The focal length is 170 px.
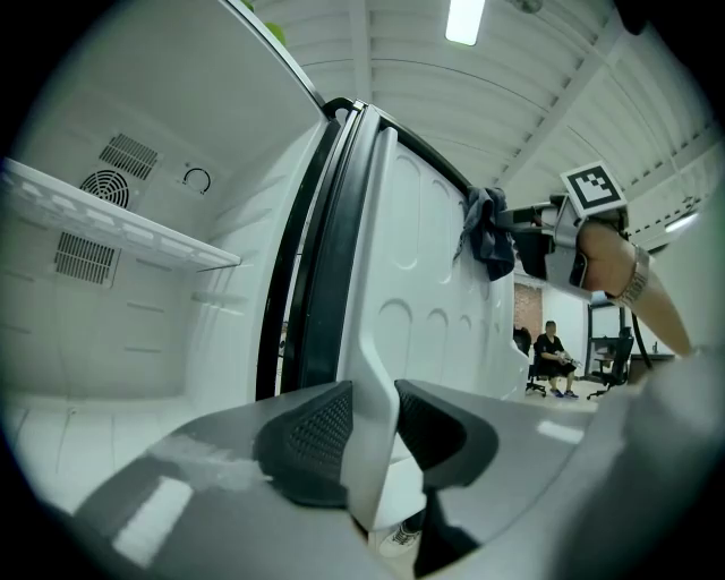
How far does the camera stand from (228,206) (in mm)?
181

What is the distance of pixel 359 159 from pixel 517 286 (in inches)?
199.41

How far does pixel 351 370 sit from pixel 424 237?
0.15m

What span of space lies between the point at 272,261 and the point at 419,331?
14.8 cm

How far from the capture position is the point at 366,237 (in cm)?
12.3

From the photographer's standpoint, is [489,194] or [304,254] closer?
[304,254]

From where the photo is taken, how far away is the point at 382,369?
95 mm

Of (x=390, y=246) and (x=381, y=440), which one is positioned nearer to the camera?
(x=381, y=440)

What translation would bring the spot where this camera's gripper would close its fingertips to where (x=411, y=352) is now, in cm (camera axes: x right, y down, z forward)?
(3.4, 0.3, 4.9)

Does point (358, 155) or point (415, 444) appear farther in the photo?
point (358, 155)

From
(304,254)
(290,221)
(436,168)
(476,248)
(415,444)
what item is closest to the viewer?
(415,444)

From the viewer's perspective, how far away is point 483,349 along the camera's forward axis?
9.29 inches

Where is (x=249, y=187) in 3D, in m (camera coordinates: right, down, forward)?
(-0.144, -0.131, 0.163)

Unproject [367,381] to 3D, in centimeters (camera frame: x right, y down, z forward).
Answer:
(-0.1, 5.3, 9.9)

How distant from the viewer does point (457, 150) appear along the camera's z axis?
4.828ft

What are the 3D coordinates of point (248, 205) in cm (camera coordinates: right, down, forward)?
(-13.0, -9.7, 15.1)

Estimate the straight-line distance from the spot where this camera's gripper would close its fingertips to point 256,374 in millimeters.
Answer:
96

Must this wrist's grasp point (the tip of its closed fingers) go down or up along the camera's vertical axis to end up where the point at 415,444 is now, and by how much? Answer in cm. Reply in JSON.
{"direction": "down", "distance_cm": 3.5}

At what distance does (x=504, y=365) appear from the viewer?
0.27 m

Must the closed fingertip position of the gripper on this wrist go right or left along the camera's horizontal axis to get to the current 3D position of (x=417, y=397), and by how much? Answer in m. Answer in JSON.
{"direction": "right", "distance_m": 0.019}

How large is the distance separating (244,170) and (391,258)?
0.27m

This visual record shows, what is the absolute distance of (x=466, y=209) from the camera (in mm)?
238

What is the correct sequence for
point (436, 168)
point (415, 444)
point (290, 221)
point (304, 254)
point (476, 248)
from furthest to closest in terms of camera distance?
point (476, 248)
point (436, 168)
point (290, 221)
point (304, 254)
point (415, 444)

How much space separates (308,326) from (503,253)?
0.926 ft

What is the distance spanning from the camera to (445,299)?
7.47 inches

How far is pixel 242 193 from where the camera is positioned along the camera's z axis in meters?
0.17

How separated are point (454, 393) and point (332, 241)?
119mm
